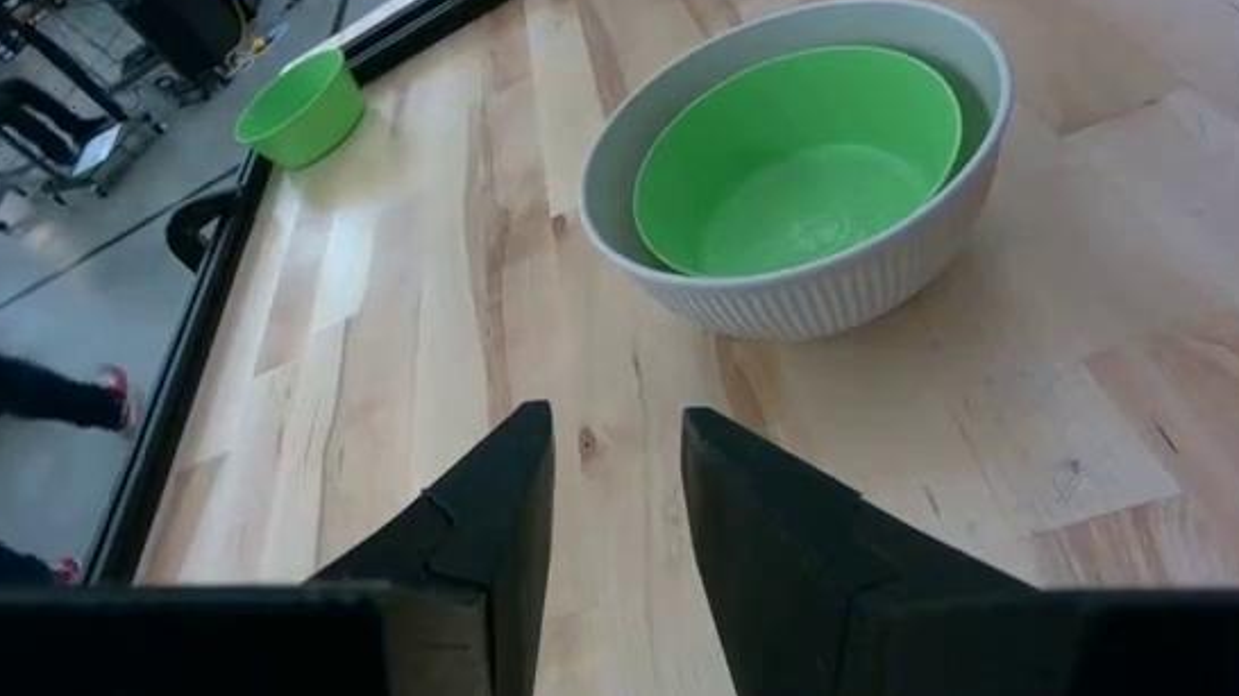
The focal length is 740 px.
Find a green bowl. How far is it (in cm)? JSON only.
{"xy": [799, 157], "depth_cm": 32.4}
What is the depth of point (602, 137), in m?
0.327
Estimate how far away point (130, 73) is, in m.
3.626
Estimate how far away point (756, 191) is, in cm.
32.8
